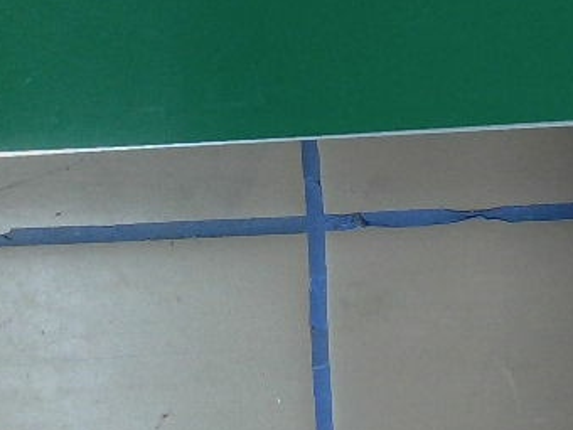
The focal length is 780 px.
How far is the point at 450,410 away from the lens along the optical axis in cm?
45.7

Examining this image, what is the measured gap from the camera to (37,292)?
0.47 metres

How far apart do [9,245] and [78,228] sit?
41 mm

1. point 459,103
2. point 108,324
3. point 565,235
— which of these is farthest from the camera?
point 108,324

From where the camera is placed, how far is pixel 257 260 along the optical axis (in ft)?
1.51

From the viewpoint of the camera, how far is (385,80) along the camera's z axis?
0.37m

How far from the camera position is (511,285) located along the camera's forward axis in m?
0.45

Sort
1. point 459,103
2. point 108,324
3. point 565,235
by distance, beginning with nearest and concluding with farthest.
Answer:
point 459,103 < point 565,235 < point 108,324

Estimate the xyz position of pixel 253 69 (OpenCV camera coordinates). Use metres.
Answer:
(-0.015, -0.069, 0.376)

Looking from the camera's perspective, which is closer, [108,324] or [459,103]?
[459,103]

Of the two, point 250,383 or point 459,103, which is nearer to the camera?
point 459,103

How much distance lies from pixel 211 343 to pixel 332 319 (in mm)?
72

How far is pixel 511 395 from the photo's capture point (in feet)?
1.49

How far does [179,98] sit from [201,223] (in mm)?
100

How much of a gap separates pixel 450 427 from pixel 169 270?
190 mm

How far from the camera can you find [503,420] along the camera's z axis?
45.4 cm

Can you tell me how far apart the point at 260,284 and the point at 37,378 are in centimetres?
14.3

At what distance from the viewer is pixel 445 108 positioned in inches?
14.55

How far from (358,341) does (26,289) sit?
19.5 centimetres

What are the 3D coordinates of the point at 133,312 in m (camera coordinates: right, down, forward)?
(-0.088, 0.057, 0.469)

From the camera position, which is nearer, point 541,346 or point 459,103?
point 459,103

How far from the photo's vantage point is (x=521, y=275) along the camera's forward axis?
0.45 metres

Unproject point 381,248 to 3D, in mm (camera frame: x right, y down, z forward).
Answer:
(55, 20, 452)
